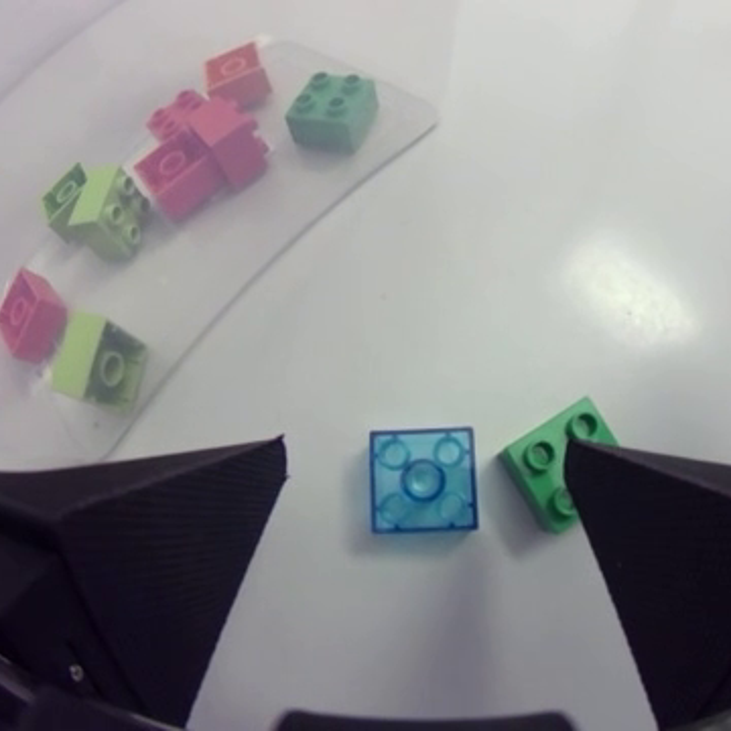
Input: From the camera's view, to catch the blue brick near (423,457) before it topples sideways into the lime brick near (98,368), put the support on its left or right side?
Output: Left.
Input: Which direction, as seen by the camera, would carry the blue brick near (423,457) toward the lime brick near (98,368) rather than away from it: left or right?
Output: Left.
